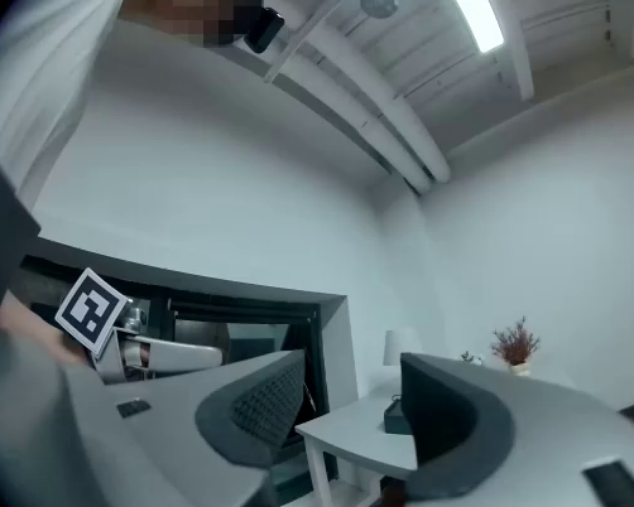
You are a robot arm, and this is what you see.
Operator: Please report the distance between the lens and the spot at pixel (212,216). Use cm. Tell me briefly.
Robot: About 79.8 centimetres.
Operator: Is distance camera to the spot at pixel (272,275) smaller than 50 centimetres?
Robot: No.
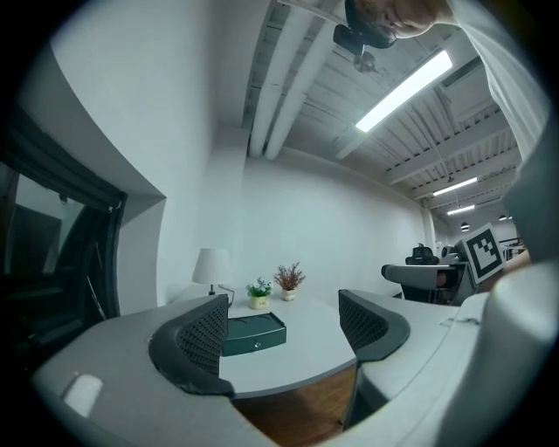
Operator: Please report the distance between the lens and the spot at pixel (395,159). Use cm. Tell me briefly.
Robot: About 203.5 centimetres.
Operator: Is distance camera to the spot at pixel (344,244) smaller than 400 centimetres?
Robot: Yes.
